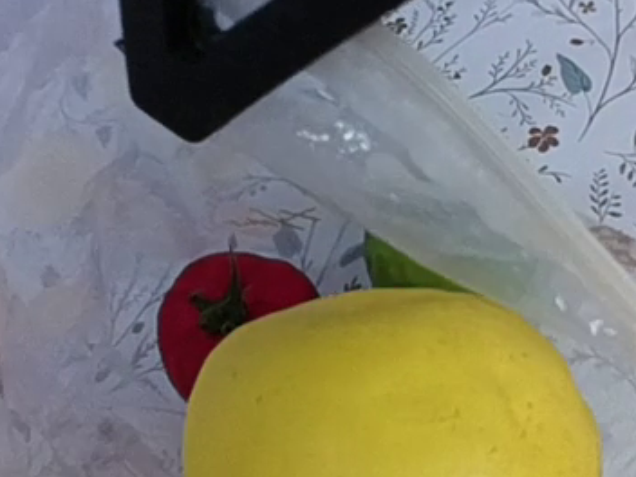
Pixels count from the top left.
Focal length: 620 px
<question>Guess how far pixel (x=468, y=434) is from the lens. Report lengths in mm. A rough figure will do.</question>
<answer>About 75 mm</answer>
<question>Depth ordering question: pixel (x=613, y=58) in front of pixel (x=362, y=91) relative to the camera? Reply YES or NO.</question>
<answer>NO</answer>
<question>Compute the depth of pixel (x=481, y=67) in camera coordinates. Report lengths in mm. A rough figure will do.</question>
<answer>About 354 mm</answer>
